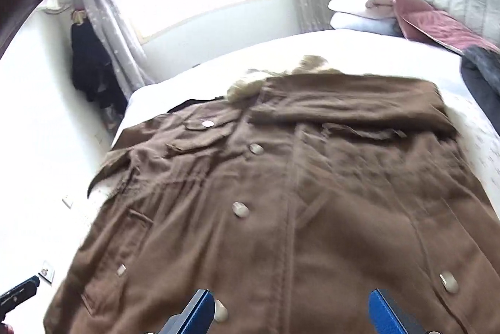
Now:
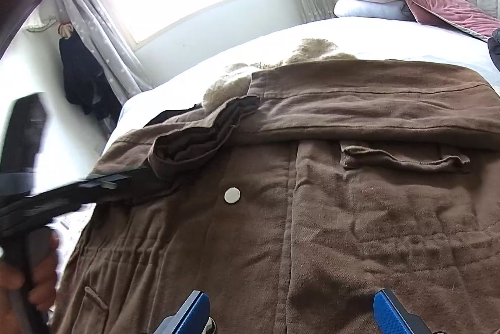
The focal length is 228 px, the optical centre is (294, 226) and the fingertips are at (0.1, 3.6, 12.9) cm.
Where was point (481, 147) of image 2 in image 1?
[416, 128]
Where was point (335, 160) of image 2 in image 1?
[320, 134]
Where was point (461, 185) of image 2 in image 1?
[398, 148]
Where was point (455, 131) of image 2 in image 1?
[398, 119]
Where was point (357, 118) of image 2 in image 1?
[336, 111]
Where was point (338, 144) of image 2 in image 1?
[321, 125]
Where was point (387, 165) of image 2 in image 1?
[351, 136]
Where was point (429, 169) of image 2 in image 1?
[377, 138]
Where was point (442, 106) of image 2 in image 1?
[394, 104]
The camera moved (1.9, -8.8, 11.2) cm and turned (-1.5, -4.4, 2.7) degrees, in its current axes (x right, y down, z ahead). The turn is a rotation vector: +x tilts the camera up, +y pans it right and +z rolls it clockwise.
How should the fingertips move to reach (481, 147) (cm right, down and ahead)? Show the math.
In image 1: (416, 128)
Lens distortion: too large to triangulate
Depth ≈ 15.0 cm
Right of the camera ≈ 17.7 cm
Down from the camera ≈ -7.5 cm
Offset = (right, down, depth) − fingertips = (17.7, -7.5, 15.0) − (0.1, 3.6, 12.9) = (17.6, -11.1, 2.1) cm
Between the fingers? no
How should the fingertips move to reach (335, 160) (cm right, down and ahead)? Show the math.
In image 1: (320, 134)
Lens distortion: too large to triangulate
Depth ≈ 19.5 cm
Right of the camera ≈ 3.7 cm
Down from the camera ≈ -5.9 cm
Offset = (right, down, depth) − fingertips = (3.7, -5.9, 19.5) − (0.1, 3.6, 12.9) = (3.6, -9.5, 6.6) cm
Between the fingers? no
